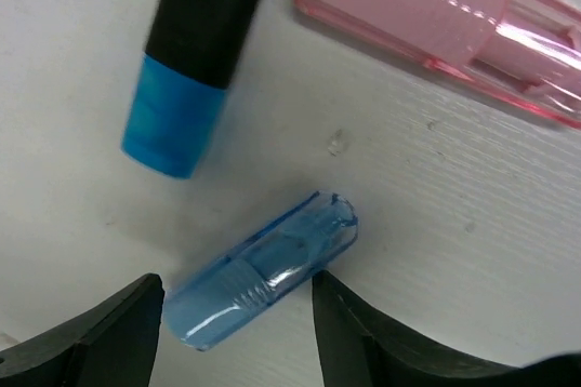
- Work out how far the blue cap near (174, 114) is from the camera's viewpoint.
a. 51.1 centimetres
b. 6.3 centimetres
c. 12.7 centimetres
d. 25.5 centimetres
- c
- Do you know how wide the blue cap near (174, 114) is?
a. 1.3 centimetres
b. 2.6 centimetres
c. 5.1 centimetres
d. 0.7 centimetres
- b
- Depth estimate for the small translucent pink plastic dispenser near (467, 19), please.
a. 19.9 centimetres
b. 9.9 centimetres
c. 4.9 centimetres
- b
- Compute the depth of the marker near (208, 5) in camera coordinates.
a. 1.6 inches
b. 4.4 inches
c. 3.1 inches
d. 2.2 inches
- b
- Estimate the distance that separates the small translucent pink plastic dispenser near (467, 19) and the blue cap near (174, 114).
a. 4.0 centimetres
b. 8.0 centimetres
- b
